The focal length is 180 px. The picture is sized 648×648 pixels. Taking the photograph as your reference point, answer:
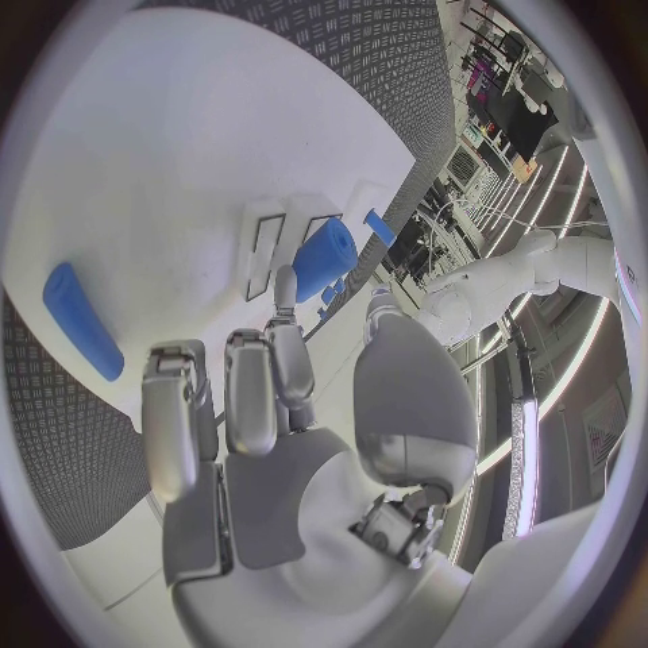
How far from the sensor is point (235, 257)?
104 mm

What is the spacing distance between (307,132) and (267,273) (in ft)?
0.25

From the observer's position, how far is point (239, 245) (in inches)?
3.92

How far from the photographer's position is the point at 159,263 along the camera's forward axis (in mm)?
64

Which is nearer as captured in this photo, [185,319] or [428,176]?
[185,319]

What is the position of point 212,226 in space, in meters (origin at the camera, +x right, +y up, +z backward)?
(-0.052, 0.038, -0.077)

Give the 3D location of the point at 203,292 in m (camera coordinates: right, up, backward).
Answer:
(-0.071, 0.015, -0.100)

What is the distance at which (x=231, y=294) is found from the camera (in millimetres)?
126

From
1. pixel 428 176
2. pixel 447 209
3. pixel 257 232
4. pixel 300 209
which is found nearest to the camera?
pixel 257 232

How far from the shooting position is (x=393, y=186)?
223 mm

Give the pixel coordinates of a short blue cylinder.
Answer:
(324,258)

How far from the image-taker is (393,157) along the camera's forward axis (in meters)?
0.16

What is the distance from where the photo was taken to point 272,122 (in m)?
0.06

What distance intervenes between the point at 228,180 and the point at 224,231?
0.078 ft

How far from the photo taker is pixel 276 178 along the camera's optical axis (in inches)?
3.42

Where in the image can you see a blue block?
[81,323]

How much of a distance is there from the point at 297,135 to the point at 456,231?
808 mm

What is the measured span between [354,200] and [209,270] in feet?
0.48

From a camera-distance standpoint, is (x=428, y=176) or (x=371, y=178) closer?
(x=371, y=178)
